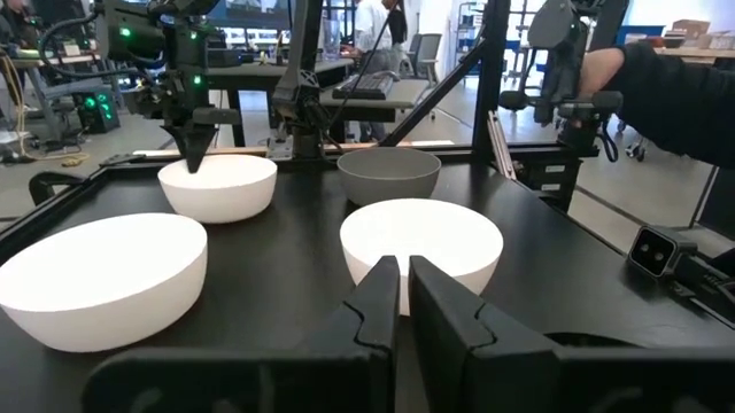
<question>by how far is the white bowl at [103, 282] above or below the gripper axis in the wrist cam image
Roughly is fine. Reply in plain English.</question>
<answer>14 centimeters down in the tool frame.</answer>
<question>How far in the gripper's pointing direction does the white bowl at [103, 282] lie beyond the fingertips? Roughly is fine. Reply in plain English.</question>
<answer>22 centimeters ahead.</answer>
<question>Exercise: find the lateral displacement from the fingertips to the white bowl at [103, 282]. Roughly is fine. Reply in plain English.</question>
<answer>For the white bowl at [103, 282]: 28 centimeters left.</answer>
